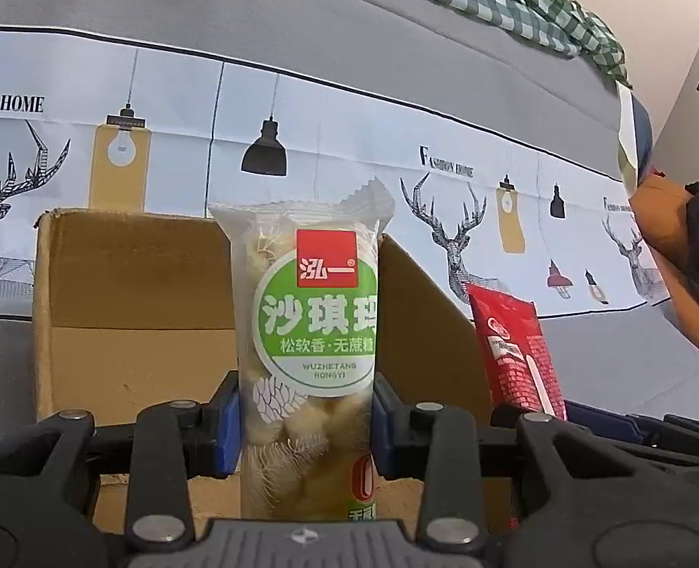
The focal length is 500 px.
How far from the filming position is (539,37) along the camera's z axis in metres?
0.80

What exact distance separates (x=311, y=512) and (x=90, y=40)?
0.48m

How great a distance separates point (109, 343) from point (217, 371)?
0.09m

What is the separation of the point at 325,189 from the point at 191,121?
0.19 m

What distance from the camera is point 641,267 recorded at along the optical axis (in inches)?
41.05

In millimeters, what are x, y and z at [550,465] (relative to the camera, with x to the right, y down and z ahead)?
(35, 31, 78)

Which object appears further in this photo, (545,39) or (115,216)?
(545,39)

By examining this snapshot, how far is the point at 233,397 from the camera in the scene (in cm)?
12.2

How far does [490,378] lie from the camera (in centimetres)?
24.6

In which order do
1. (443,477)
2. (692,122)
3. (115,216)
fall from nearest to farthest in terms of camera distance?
1. (443,477)
2. (115,216)
3. (692,122)

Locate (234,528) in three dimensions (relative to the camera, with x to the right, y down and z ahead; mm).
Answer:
(-15, 33, 60)

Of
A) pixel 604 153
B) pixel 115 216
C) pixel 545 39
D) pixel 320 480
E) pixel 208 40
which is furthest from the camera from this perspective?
pixel 604 153

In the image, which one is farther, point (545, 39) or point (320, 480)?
point (545, 39)

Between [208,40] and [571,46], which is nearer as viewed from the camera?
[208,40]

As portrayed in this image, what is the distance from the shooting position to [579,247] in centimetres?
93.4

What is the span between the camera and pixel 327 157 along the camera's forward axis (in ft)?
1.99

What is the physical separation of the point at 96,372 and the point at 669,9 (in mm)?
1890

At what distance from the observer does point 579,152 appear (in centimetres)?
98.5

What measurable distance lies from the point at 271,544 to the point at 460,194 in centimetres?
73.0

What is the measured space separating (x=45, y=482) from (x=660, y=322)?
1146 millimetres

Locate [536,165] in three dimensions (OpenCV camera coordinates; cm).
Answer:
(35.3, -21.7, 87.1)

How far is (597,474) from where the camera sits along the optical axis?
76 mm

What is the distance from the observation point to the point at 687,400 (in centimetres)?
70.5
